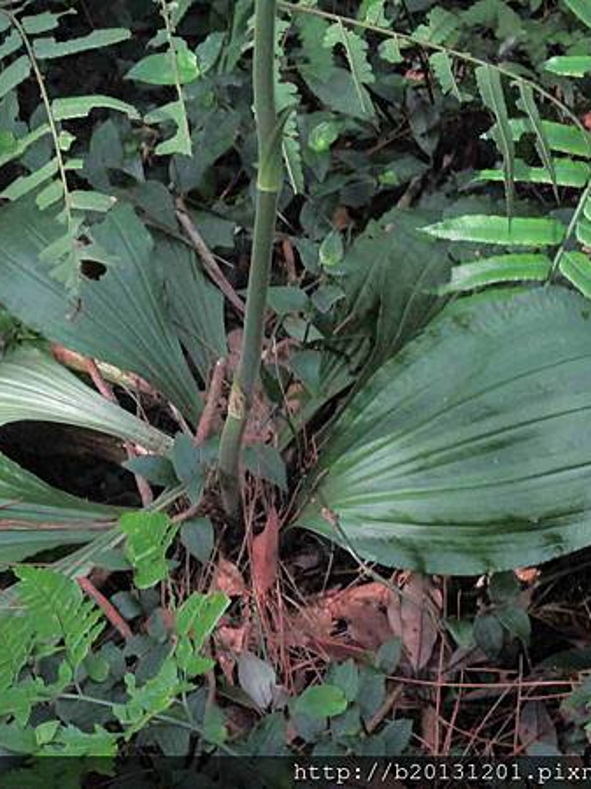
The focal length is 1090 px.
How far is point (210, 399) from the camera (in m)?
2.24
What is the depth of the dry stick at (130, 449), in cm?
247.7
